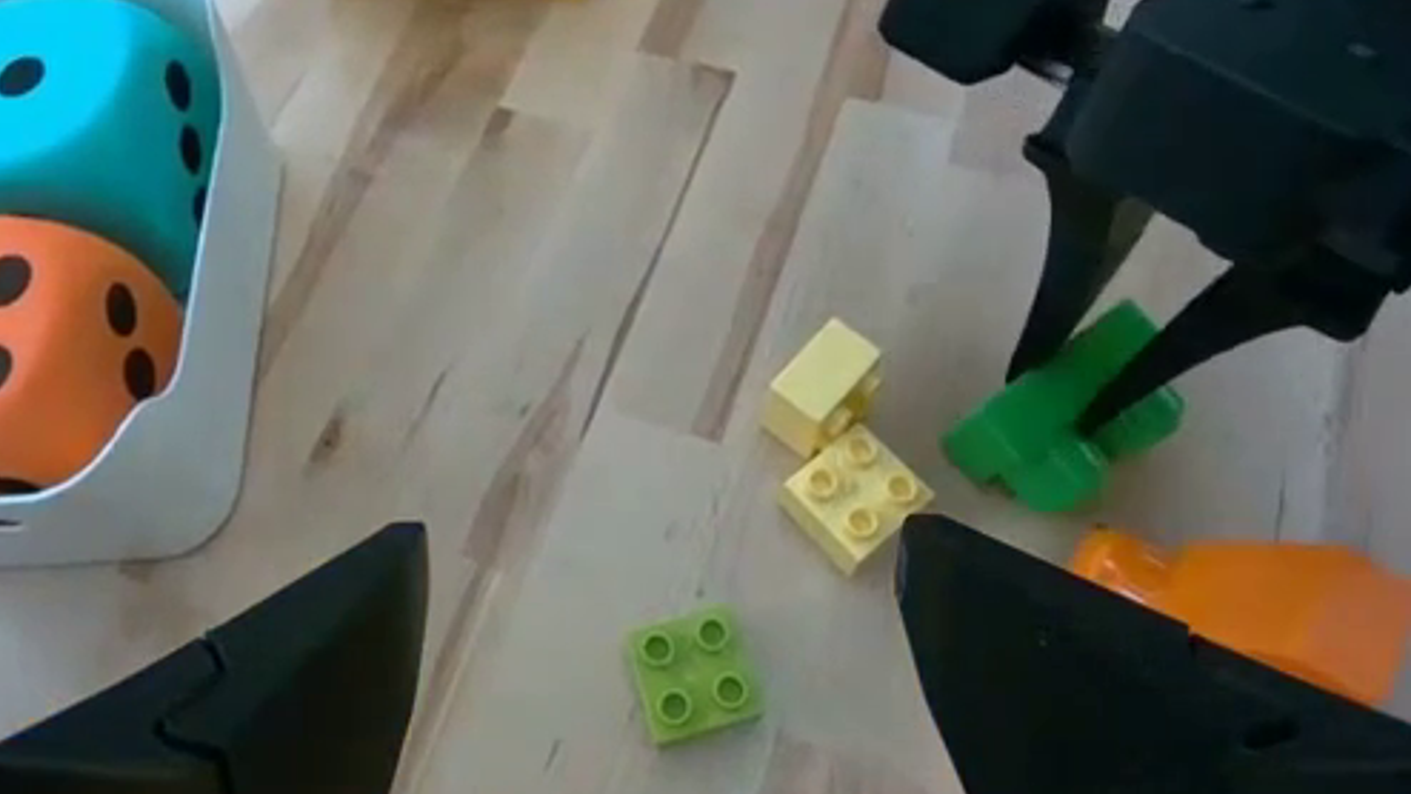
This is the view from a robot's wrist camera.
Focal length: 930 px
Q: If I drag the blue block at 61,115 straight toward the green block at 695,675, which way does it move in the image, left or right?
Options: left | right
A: right
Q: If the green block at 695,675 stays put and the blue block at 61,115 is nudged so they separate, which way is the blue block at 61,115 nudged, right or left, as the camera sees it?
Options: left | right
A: left
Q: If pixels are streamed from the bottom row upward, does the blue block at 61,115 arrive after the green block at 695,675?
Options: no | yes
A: yes
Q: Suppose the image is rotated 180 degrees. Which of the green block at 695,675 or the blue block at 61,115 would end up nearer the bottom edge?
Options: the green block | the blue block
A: the blue block
